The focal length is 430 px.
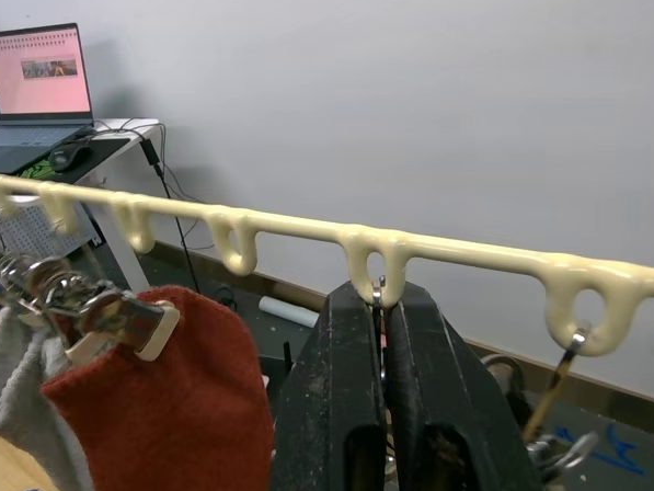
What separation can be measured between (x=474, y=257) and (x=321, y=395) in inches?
1.50

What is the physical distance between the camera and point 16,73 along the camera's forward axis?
42.46 inches

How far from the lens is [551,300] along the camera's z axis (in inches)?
3.01

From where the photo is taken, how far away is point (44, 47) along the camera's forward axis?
1036mm

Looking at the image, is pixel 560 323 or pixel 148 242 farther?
pixel 148 242

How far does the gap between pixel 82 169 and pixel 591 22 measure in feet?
3.054

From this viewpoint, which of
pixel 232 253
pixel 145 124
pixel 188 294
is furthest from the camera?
pixel 145 124

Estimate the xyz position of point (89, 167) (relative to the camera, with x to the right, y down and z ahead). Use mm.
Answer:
(-483, -160, 872)

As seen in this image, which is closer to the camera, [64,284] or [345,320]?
[345,320]

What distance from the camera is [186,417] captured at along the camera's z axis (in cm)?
12.7

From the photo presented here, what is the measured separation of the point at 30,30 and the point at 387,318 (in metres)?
1.307

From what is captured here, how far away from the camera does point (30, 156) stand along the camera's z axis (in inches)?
36.56

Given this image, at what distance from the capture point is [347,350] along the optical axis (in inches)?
2.76

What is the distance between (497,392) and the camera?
0.211 feet

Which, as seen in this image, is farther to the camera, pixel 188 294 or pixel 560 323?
pixel 188 294

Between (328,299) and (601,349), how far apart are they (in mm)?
52

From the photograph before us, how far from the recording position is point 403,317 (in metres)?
0.078

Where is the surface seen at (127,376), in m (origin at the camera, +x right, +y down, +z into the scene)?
(-0.055, 0.036, 0.119)

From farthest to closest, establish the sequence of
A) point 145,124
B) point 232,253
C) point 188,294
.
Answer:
point 145,124 > point 188,294 > point 232,253

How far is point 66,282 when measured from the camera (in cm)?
11.9

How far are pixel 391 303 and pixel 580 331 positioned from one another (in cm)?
3.5

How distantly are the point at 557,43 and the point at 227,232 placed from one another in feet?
2.366

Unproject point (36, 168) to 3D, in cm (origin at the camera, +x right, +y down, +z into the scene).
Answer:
(-61.0, -16.2, 90.1)
